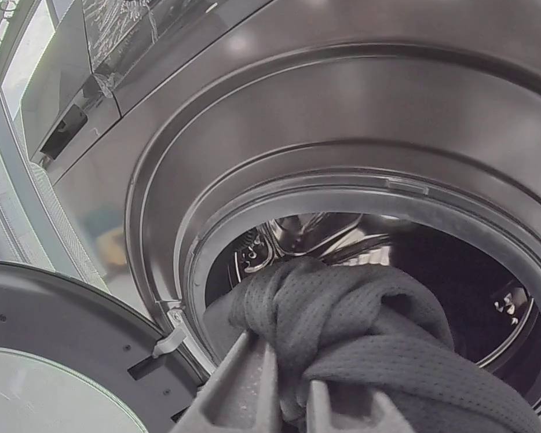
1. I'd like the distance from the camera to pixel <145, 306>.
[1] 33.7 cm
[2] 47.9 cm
1
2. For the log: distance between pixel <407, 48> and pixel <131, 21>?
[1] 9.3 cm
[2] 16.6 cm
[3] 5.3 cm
2
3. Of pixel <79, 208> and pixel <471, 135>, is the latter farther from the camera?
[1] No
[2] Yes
1
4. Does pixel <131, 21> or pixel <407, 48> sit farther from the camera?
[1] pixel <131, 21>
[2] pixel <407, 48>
1
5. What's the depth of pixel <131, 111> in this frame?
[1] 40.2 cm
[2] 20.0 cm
2
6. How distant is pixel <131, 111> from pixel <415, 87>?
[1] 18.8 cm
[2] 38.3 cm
1
